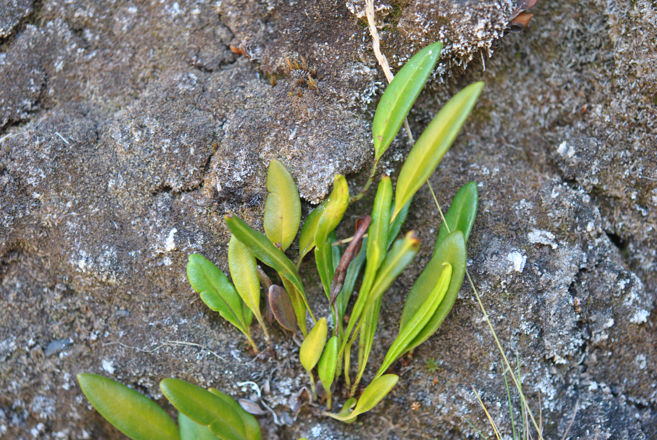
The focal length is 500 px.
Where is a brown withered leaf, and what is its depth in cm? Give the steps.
Position in the image: (348, 258)
Endpoints: (330, 304), (366, 216)
Span in the image = sqrt((366 - 330)^2 + (304 - 216)^2) = 95 px
Real span: about 4.3 cm
Distance = focal length * real span / span in the image = 500 * 4.3 / 95 = 22.6 cm
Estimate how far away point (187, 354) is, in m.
0.26
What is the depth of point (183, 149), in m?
0.26
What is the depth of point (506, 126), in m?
0.29
